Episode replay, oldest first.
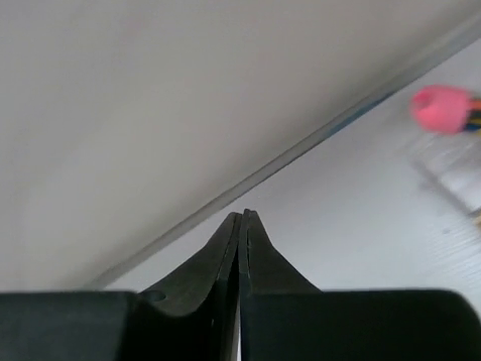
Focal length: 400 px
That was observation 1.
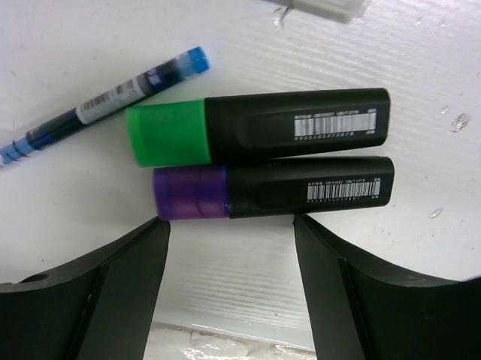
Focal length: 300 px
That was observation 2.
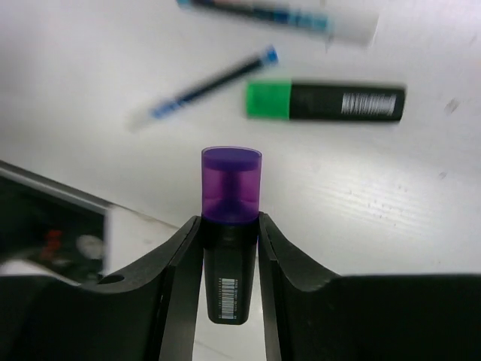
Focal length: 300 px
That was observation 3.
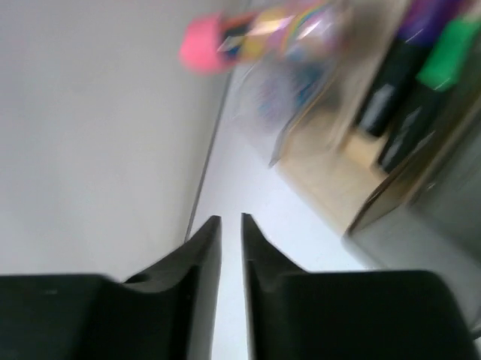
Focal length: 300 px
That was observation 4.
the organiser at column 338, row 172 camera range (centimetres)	28
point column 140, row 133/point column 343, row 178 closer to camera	point column 343, row 178
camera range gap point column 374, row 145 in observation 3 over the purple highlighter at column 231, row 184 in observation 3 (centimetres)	9
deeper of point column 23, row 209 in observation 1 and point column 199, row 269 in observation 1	point column 23, row 209 in observation 1
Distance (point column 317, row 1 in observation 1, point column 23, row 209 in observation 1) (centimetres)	42
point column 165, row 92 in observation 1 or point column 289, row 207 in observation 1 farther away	point column 289, row 207 in observation 1
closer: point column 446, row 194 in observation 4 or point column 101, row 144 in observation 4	point column 446, row 194 in observation 4
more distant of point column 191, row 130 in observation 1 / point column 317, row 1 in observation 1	point column 191, row 130 in observation 1
